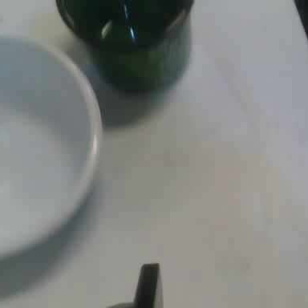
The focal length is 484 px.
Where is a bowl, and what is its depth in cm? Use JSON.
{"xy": [0, 143], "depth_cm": 36.4}
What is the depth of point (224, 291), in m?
0.33
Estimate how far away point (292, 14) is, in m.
0.40
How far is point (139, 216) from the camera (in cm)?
35.1
